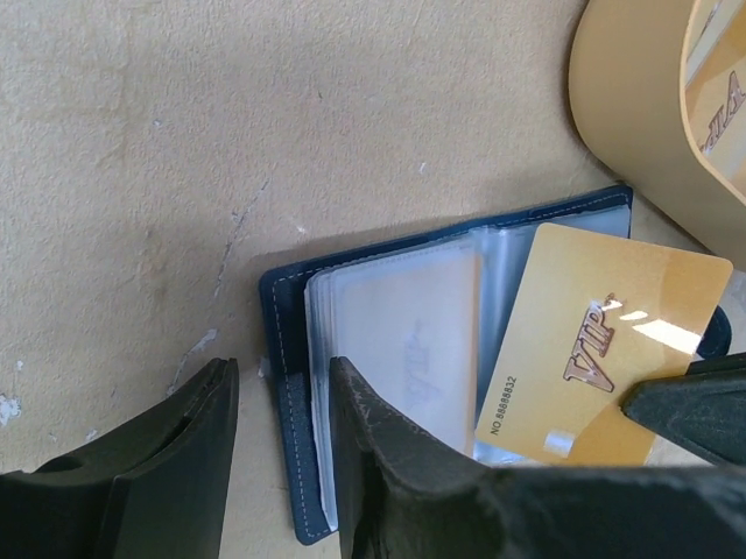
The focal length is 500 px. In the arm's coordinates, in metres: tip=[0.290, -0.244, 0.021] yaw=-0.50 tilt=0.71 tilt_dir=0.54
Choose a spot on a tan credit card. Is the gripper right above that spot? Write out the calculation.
Tan credit card: pixel (618, 296)
Going straight down, the gripper lands at: (276, 362)
Offset right in the image: about 0.102 m
Offset up in the image: about 0.019 m
Image right, in the arm's axes = (cos(yaw), sin(yaw)) = (cos(-0.50), sin(-0.50)) = (0.878, -0.479)
Image up, in the arm's axes = (-sin(yaw), cos(yaw)) = (0.479, 0.878)
Move = offset right * image right + offset up * image up = 0.102 * (0.878, -0.479) + 0.019 * (0.479, 0.878) = (0.099, -0.032) m
Goal = tip + move = (0.290, -0.244) + (0.099, -0.032) = (0.389, -0.276) m
Length of the move = sqrt(0.099^2 + (-0.032)^2) = 0.104 m
Lined up (within 0.02 m)? 0.104 >= 0.02, so no
